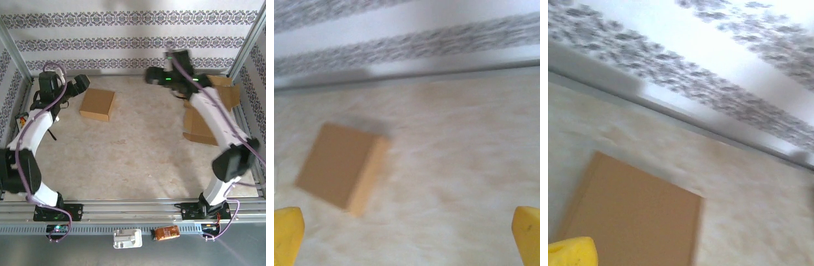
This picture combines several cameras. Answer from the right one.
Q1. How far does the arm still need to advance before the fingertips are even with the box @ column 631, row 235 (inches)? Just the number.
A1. 5.5

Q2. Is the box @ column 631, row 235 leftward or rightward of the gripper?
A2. left

